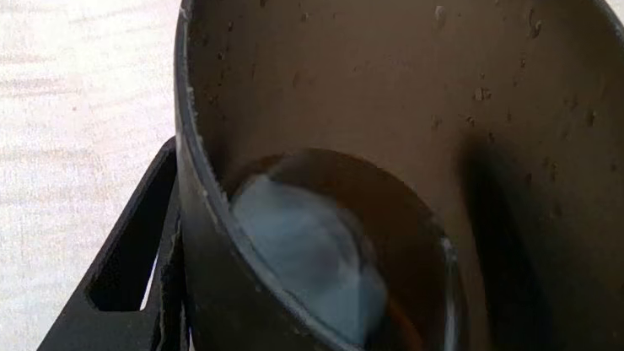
Q: What's the distance from my viewpoint to the point at [321, 101]? Use m. Round it.
A: 0.12 metres
Q: Seen from the camera, which is farther off, the point at [138, 135] or the point at [449, 242]?
A: the point at [138, 135]
Q: Compute the norm of the vector from the point at [335, 26] to the point at [449, 242]. Use m. Round it.
A: 0.05 metres
Q: How far back from the lens is the point at [335, 26]? Use m. Round it.
A: 0.11 metres
Q: Find the distance between the point at [469, 144] and the camera. Use m. Round it.
A: 0.12 metres
Q: Along the viewing direction, how far away is the point at [429, 86]? Use m. Round it.
A: 0.12 metres
